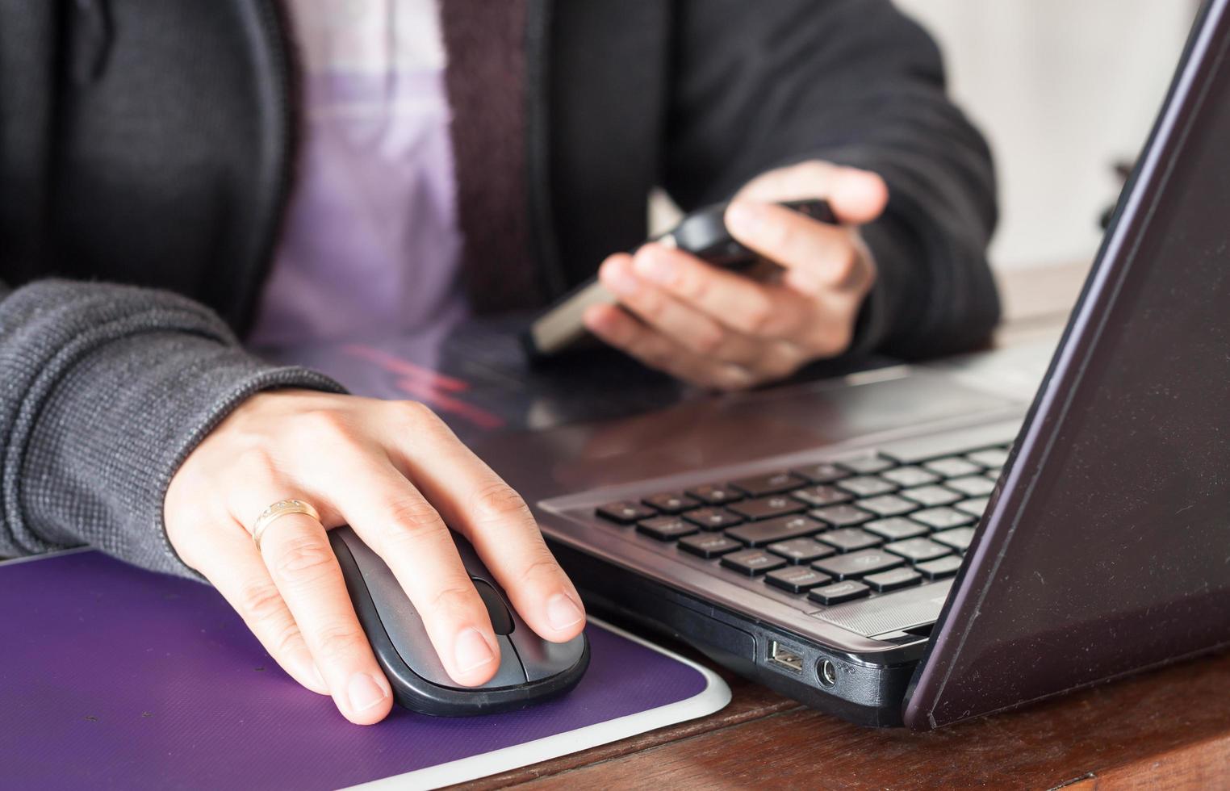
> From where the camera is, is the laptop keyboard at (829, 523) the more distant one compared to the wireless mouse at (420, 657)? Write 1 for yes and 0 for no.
1
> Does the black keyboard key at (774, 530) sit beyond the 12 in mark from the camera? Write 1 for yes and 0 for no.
1
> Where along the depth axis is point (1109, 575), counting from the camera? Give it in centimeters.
~56.9 cm
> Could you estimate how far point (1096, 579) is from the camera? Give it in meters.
~0.566 m
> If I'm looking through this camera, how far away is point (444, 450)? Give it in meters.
~0.643 m
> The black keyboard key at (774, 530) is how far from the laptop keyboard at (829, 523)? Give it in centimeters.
~2.3 cm
